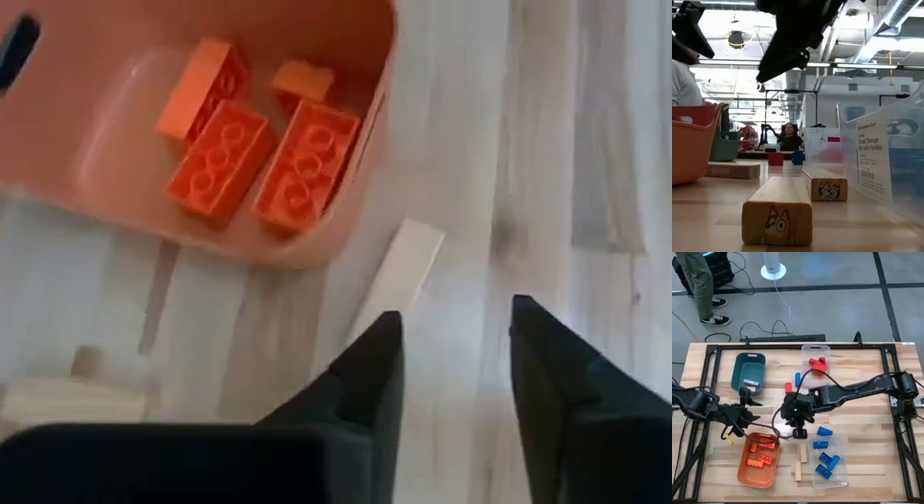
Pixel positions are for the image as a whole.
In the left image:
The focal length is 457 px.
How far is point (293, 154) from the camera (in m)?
0.232
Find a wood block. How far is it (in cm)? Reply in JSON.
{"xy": [399, 273], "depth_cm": 25.0}
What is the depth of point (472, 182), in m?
0.262
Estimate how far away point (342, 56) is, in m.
0.256
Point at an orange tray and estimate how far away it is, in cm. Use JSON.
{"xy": [343, 84], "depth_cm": 26.6}
